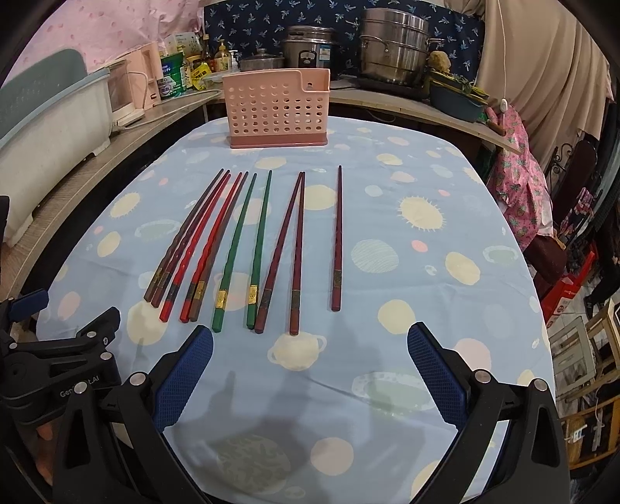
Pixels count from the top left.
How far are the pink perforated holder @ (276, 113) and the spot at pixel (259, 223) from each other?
23.1 cm
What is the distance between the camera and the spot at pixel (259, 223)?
27.2 cm
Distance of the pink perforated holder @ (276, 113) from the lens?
35.9 cm
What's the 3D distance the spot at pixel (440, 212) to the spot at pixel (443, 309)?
15.5 cm
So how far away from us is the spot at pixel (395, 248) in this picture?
25.0 cm
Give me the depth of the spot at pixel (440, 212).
29.4 cm
